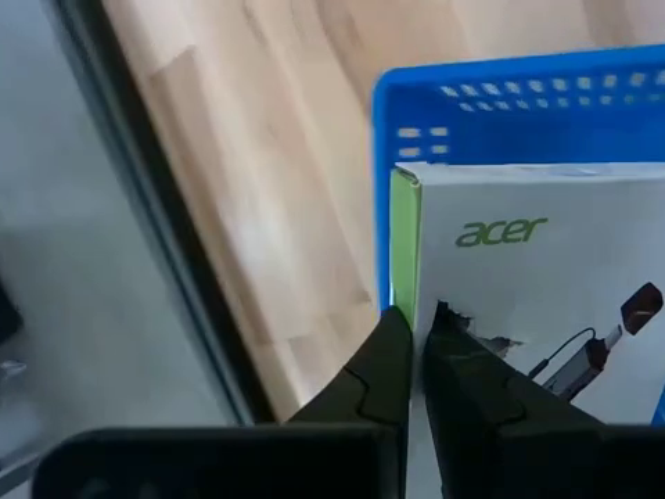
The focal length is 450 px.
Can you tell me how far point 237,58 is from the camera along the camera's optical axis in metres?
0.238

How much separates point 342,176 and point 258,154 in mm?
52

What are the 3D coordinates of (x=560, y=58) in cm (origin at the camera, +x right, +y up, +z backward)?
(6.2, 5.2, -11.7)

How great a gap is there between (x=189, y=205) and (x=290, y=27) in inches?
4.77

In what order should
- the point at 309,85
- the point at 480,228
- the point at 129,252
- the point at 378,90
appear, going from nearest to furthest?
the point at 480,228
the point at 378,90
the point at 309,85
the point at 129,252

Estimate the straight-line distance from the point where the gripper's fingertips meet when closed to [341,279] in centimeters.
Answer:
13.1

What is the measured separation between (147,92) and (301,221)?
0.126 metres

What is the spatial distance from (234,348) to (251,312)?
0.025 m

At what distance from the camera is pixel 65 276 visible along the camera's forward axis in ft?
5.841

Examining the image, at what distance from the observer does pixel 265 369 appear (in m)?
0.283

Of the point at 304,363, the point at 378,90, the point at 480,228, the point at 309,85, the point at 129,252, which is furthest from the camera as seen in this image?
the point at 129,252

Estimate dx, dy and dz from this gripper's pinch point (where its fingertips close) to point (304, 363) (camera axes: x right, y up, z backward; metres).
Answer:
(-0.037, -0.047, -0.158)

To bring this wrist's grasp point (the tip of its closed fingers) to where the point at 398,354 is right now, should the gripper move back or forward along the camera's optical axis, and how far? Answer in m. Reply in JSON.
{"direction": "back", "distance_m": 0.029}

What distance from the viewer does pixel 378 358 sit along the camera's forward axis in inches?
3.07

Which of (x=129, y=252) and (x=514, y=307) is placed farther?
(x=129, y=252)

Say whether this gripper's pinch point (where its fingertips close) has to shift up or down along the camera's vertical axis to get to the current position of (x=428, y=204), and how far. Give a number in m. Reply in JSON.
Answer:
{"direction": "up", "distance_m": 0.029}

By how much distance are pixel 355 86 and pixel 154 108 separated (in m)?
0.134

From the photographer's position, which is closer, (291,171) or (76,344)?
(291,171)

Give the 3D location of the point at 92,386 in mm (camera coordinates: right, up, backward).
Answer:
(-965, -552, -1893)

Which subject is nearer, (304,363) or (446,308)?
(446,308)

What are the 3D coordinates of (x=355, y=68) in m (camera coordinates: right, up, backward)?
(0.011, 0.083, -0.206)

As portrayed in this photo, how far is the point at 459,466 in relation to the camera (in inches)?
2.76

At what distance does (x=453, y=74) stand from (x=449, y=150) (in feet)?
0.132

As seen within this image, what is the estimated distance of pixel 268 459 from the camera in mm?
35

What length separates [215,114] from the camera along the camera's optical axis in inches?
10.01

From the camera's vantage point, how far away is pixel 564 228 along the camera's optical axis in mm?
91

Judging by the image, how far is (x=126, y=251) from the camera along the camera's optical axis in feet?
5.153
